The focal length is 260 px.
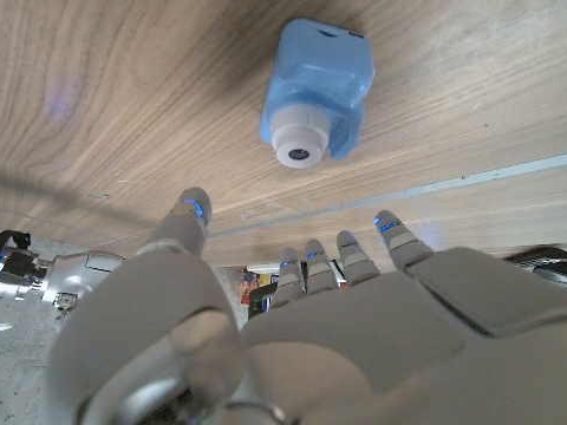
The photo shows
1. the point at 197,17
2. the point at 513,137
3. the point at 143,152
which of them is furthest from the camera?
the point at 143,152

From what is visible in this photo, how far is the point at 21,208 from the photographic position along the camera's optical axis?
45.1 centimetres

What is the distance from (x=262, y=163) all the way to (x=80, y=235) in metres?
0.617

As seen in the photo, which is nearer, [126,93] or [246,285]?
[126,93]

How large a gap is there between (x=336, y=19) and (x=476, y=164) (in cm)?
18.6

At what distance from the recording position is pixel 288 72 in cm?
14.2

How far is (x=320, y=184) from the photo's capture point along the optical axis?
29.9 centimetres

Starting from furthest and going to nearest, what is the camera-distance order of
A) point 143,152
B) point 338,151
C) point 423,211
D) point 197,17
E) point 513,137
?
point 423,211 → point 143,152 → point 513,137 → point 338,151 → point 197,17

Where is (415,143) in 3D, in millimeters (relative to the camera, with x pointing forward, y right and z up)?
(227, 106, 51)

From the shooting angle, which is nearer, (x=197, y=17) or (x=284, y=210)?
(x=197, y=17)

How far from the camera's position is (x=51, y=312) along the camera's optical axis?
25.61 inches

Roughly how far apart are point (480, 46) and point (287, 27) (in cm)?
10.3

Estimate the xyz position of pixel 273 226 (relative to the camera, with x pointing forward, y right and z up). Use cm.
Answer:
(43.9, -1.9, -2.2)

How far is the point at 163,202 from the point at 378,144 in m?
0.297

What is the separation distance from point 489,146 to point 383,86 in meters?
0.115

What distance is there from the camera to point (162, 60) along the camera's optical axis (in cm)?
16.4

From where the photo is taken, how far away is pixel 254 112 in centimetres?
20.2

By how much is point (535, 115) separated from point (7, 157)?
1.640 ft

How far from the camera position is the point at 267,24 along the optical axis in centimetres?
14.3

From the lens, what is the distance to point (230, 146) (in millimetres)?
244

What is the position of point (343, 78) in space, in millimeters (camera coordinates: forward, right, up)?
(141, 30, 63)

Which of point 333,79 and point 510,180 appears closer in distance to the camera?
point 333,79

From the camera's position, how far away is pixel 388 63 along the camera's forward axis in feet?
0.532
